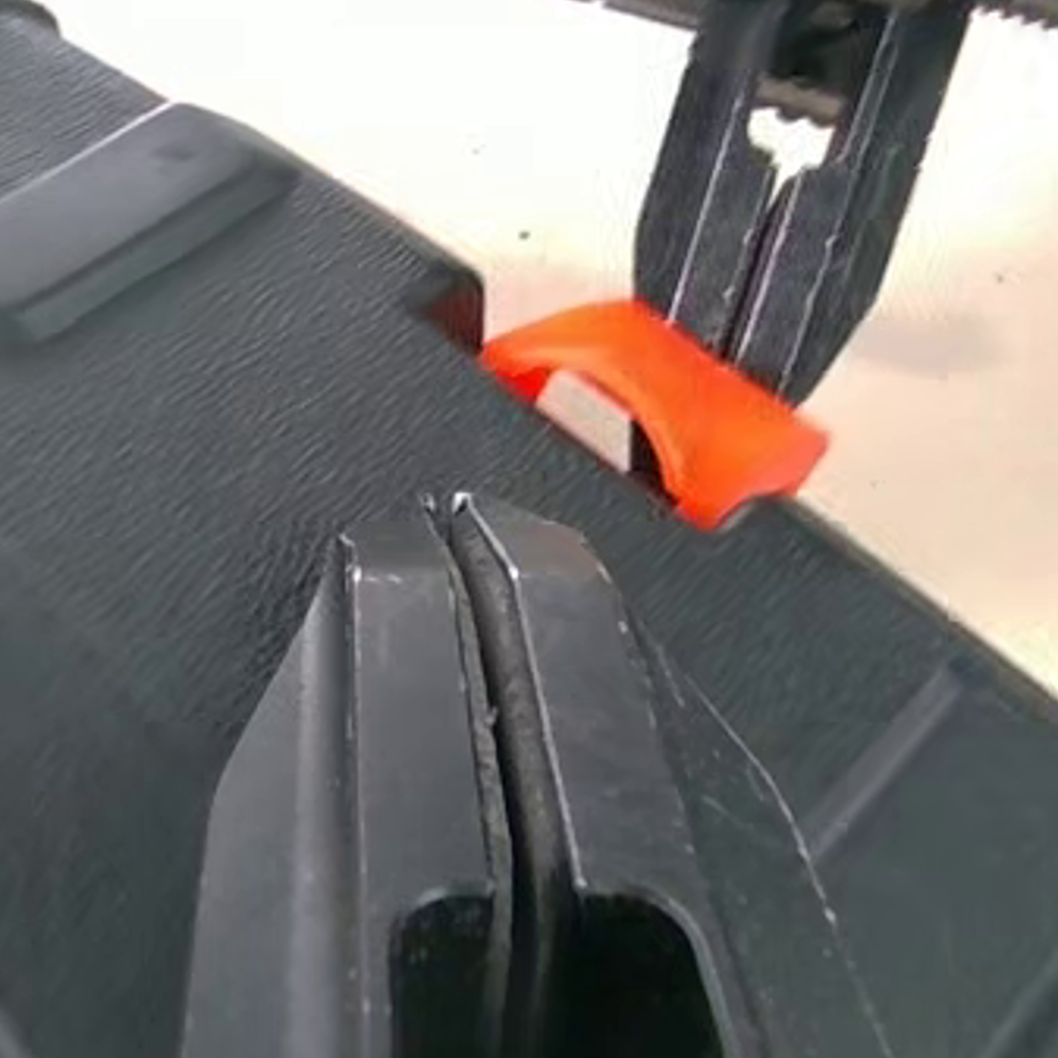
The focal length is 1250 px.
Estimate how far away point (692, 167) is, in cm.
14.8
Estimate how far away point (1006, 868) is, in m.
0.102
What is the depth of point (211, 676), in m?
0.102
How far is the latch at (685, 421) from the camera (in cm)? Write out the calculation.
Physical size ≈ 3.1 cm
Edges: (548, 317), (780, 494)
Size in the image = √((780 − 548)² + (494 − 317)²) = 292 px
Distance = focal length × physical size / size in the image = 1250 × 3.1 / 292 = 13.3 cm
